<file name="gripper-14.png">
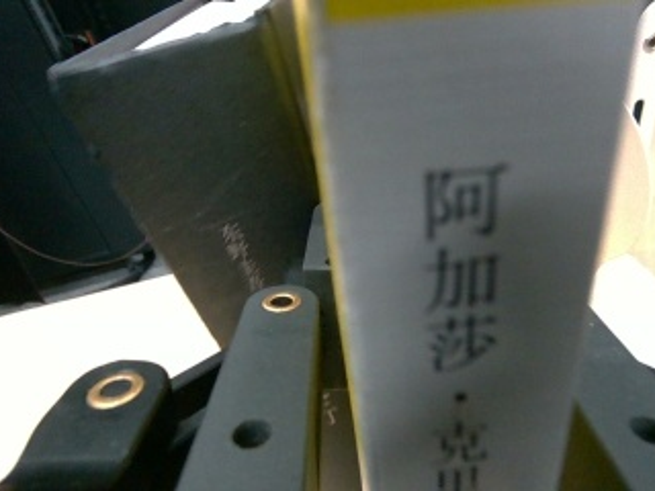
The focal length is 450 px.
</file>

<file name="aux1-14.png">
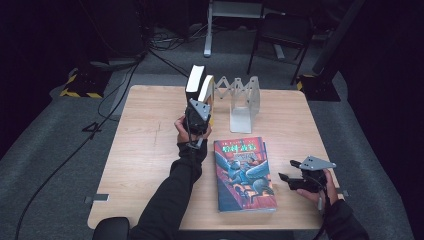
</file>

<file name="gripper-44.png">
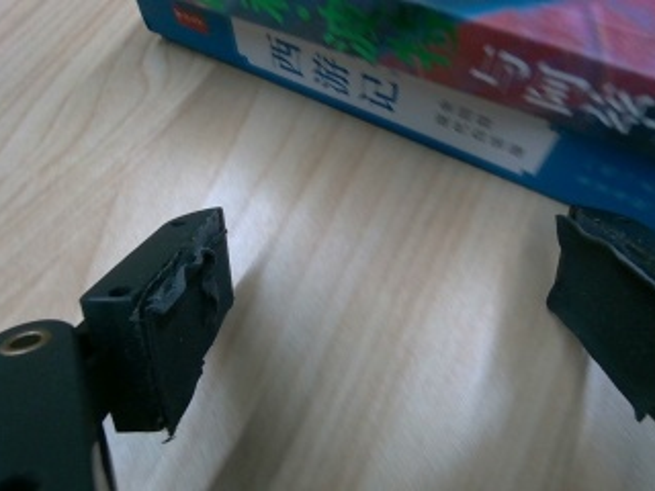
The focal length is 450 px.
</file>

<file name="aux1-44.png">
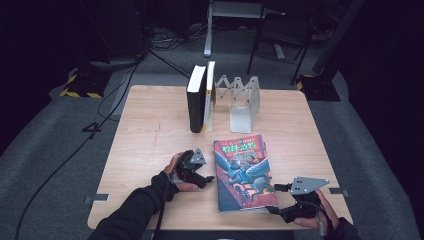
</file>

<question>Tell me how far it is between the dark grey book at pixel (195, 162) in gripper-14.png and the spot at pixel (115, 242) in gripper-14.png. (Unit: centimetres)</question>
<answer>154.8 cm</answer>
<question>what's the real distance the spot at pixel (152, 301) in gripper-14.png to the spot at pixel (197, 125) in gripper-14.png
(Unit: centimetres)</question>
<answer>31.4 cm</answer>
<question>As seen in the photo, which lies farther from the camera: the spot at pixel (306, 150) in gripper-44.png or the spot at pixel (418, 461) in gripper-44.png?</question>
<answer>The spot at pixel (306, 150) in gripper-44.png</answer>
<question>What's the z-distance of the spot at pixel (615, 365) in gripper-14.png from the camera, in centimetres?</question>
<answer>5.9 cm</answer>
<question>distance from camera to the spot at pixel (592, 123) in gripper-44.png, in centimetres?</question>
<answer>7.5 cm</answer>
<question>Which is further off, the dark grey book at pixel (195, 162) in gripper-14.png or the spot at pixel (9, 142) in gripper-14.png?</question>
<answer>The spot at pixel (9, 142) in gripper-14.png</answer>
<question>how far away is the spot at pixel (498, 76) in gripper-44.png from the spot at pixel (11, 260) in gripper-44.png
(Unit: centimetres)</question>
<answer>11.7 cm</answer>
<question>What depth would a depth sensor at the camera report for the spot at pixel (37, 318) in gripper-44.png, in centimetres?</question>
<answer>10.5 cm</answer>
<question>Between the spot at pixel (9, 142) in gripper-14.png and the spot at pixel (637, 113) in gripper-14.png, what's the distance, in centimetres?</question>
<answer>149.4 cm</answer>
